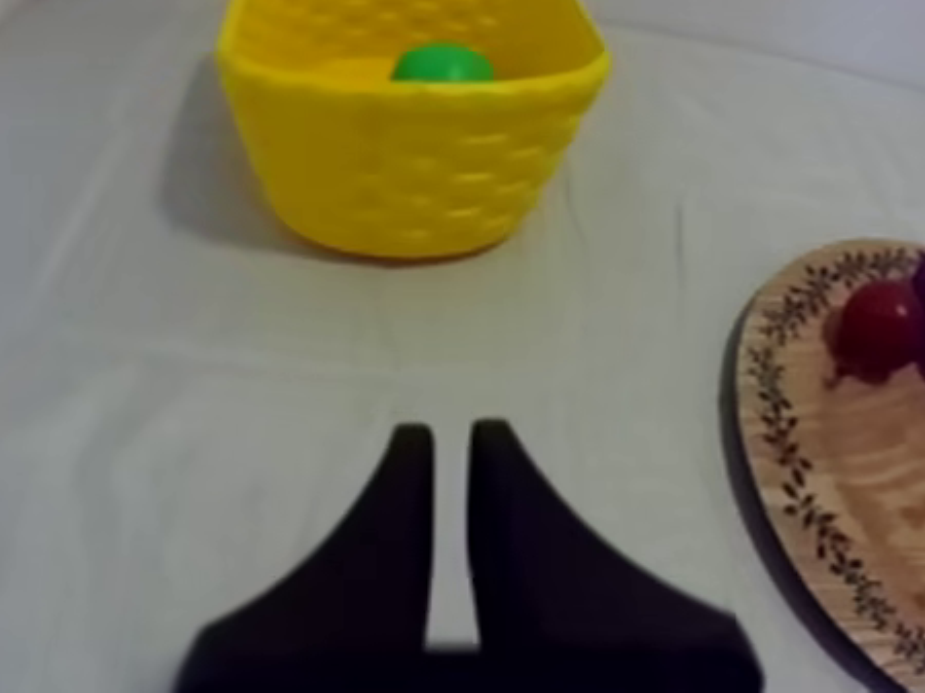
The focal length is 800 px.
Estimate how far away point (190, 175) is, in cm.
48.8
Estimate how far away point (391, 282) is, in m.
0.433
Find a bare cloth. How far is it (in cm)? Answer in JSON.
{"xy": [58, 373], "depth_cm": 36.7}
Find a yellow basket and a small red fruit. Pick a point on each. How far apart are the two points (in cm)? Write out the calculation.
Yellow basket: at (408, 144), depth ≈ 36.0 cm
Small red fruit: at (880, 325), depth ≈ 37.7 cm
Difference in the image plane ≈ 26.3 cm
Depth difference = 37.7 - 36.0 = 1.7 cm
Total distance = √(difference in the image plane² + depth difference²) = √(26.3² + 1.7²) = 26.4 cm
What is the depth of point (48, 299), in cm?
40.0
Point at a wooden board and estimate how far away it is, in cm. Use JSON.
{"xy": [901, 519], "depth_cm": 33.1}
